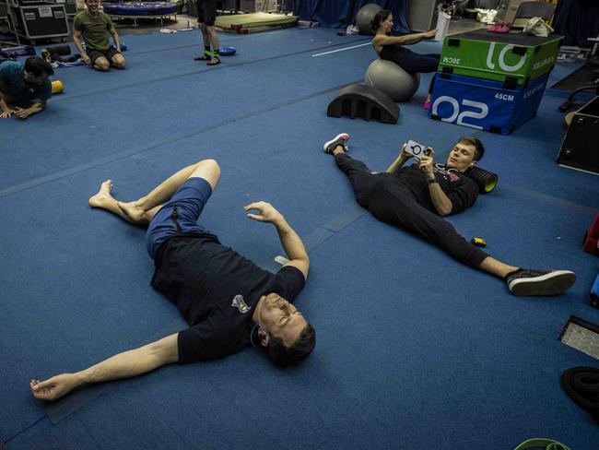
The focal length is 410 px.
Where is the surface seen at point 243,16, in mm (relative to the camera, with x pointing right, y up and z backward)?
(-1329, 4976, -9773)

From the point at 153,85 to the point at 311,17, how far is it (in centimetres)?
617

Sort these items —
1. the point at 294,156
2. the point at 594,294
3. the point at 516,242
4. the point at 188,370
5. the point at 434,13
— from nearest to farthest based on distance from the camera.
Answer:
1. the point at 188,370
2. the point at 594,294
3. the point at 516,242
4. the point at 294,156
5. the point at 434,13

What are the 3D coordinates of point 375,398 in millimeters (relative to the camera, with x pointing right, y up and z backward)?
(298, -680, -1605)

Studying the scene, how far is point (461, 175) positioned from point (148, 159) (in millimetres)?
2400

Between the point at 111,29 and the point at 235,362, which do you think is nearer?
the point at 235,362

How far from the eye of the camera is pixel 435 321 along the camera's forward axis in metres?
1.95

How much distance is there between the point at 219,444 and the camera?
1426mm

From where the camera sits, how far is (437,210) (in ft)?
8.80

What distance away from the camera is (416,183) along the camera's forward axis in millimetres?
2676

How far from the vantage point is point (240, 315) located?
1.67 metres

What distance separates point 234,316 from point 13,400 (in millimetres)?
857

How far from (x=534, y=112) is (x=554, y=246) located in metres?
2.88

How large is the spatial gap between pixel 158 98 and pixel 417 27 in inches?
268

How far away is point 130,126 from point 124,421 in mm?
3143

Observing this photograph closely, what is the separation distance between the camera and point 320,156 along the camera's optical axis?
3.50 metres

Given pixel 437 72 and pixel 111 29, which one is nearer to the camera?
pixel 437 72

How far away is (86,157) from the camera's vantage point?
333cm

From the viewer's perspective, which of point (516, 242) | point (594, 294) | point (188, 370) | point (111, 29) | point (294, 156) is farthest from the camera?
point (111, 29)

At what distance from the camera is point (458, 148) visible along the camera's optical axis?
283cm

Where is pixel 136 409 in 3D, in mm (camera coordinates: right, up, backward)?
(-601, -683, -1515)

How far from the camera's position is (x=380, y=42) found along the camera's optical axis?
4641 mm

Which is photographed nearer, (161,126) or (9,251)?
(9,251)
